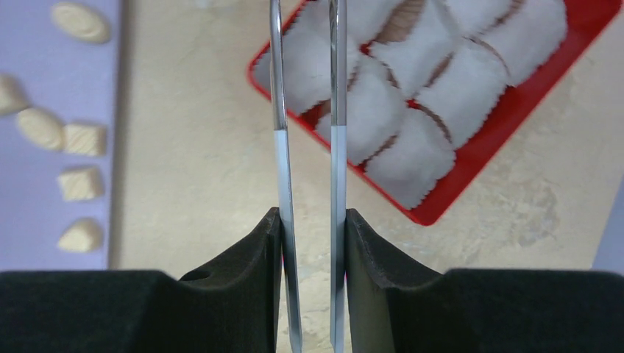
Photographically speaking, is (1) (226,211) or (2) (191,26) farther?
(1) (226,211)

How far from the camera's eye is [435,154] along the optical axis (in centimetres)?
30.6

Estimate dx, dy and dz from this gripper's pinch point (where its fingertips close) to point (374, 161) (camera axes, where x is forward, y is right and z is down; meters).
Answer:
(0.148, 0.054, -0.034)

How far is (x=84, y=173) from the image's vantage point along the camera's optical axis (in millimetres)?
262

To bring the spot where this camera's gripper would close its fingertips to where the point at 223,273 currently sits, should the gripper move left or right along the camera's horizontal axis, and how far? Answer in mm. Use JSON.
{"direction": "left", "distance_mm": 21}

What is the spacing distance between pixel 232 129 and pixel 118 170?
105 millimetres

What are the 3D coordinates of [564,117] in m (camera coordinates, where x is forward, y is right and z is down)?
(0.341, 0.266, -0.070)

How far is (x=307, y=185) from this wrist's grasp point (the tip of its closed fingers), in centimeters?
16.3

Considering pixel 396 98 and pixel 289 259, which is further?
pixel 396 98

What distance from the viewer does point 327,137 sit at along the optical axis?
28.0cm

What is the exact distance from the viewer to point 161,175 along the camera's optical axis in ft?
0.942

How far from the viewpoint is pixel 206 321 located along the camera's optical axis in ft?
0.153

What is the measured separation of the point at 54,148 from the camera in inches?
10.06

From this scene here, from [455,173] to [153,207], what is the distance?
282 mm

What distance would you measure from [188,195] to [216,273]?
0.239 metres

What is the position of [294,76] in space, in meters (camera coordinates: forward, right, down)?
(0.281, -0.021, -0.093)

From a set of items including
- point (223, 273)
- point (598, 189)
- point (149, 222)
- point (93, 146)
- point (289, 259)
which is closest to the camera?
point (223, 273)

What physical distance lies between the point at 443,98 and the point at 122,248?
0.329m

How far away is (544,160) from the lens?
0.350m

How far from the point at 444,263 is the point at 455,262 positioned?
0.015 m

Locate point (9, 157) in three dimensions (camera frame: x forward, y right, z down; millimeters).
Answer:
(261, -255, -20)

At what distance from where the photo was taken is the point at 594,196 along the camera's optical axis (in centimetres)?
37.3

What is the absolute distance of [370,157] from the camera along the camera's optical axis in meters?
0.297

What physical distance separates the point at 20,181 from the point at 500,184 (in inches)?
17.99

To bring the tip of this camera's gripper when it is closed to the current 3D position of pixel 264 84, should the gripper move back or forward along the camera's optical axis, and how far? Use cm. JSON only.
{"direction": "forward", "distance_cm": 12.2}

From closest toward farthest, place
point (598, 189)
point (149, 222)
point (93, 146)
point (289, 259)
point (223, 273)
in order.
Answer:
point (223, 273) < point (289, 259) < point (93, 146) < point (149, 222) < point (598, 189)

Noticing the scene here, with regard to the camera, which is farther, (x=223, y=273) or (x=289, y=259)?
(x=289, y=259)
